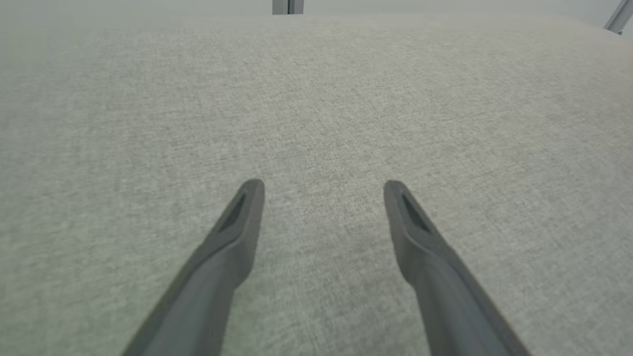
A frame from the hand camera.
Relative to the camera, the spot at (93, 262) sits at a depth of 0.107 m.
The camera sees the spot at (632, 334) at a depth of 0.104 m.
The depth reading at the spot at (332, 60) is 0.213 m.
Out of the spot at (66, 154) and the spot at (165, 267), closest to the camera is the spot at (165, 267).
